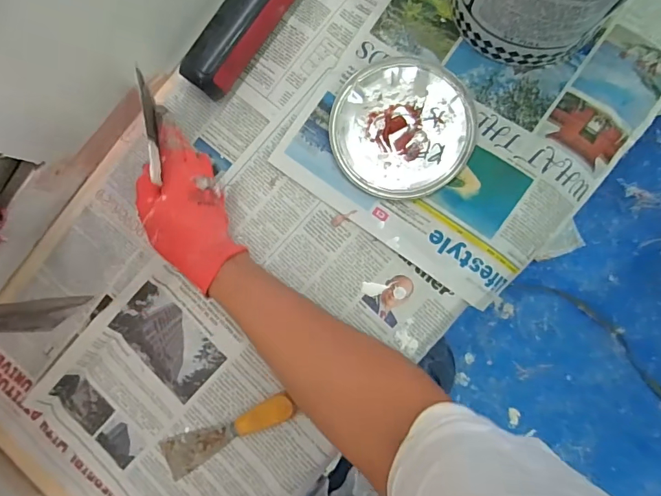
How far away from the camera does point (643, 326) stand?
1.280 meters

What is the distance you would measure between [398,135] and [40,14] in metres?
0.346

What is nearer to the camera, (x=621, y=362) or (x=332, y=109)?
(x=332, y=109)

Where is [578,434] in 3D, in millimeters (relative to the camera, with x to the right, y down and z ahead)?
(727, 545, 1333)

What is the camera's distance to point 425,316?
46.2 cm

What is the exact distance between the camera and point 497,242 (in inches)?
17.89

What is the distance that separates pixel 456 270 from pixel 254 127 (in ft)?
0.901

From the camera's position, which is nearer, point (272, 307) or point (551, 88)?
point (272, 307)

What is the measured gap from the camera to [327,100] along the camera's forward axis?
0.464 m

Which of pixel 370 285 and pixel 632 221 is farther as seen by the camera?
pixel 632 221

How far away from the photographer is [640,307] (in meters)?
1.302

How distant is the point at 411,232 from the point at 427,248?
0.024 m

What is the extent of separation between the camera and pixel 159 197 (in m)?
0.396

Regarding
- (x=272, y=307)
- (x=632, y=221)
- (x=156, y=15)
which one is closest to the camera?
(x=272, y=307)

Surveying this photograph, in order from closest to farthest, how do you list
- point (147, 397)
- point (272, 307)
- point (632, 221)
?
point (272, 307) < point (147, 397) < point (632, 221)

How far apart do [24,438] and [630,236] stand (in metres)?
1.500

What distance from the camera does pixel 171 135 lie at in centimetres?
41.7

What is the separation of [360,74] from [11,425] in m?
0.593

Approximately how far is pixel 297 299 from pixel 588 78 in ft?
1.237

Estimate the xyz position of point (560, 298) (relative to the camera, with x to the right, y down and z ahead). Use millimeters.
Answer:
(679, 142, 1308)

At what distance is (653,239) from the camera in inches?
50.70

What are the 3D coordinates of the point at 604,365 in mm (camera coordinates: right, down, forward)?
(790, 334, 1301)

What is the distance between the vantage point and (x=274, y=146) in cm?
47.3
